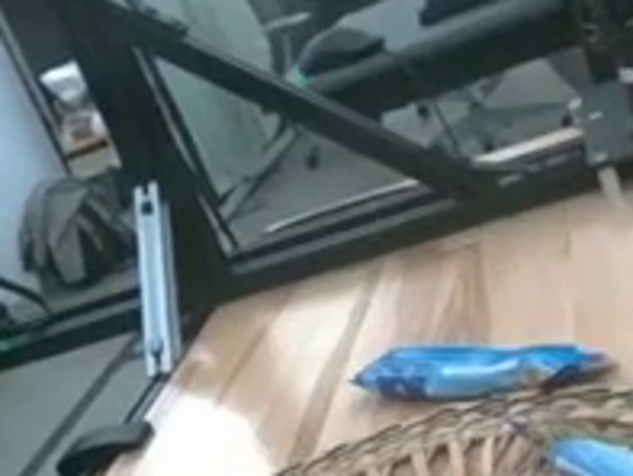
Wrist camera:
Operator: Guess how far the point at <387, 262> is from the lens. In mm, please.
Robot: 774
Operator: Can you tell me whether the point at <130, 413> or the point at <40, 143> is closer to the camera?
Robot: point at <130, 413>
Operator: I'd like the distance from the camera to the point at <242, 94>. In mm, please.
Robot: 777
